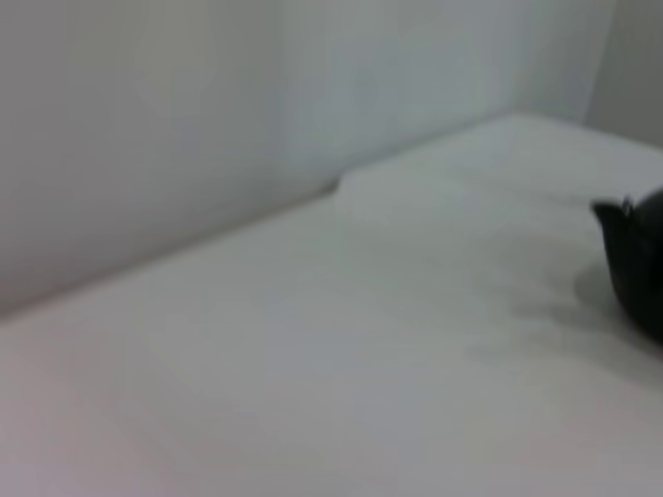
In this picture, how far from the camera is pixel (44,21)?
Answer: Pixel (44,21) sits about 0.356 meters away.
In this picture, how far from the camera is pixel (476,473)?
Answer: Pixel (476,473) sits about 0.298 meters away.
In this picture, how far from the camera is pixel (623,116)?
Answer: Pixel (623,116) sits about 1.053 meters away.
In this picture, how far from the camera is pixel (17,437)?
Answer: Pixel (17,437) sits about 0.296 meters away.
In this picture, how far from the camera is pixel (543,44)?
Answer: Pixel (543,44) sits about 0.866 meters away.
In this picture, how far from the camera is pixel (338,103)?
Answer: Pixel (338,103) sits about 0.584 meters away.
